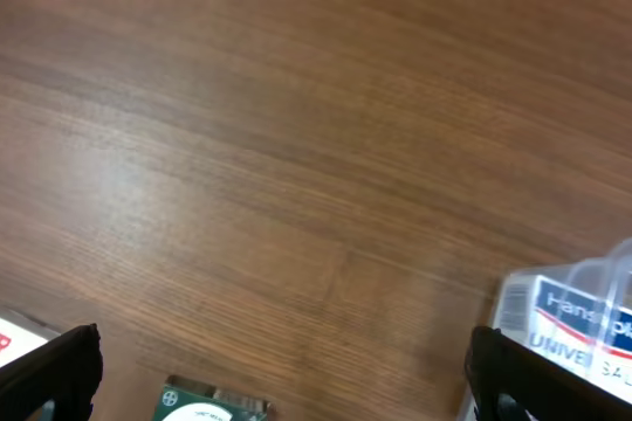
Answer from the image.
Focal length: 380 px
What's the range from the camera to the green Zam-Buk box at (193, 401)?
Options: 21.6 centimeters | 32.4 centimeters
21.6 centimeters
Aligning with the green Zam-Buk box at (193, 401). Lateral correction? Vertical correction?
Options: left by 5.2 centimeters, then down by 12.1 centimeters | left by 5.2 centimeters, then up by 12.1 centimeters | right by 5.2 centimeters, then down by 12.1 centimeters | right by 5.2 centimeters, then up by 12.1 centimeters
left by 5.2 centimeters, then down by 12.1 centimeters
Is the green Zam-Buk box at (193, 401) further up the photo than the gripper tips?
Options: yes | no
no
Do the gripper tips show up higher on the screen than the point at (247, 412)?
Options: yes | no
yes
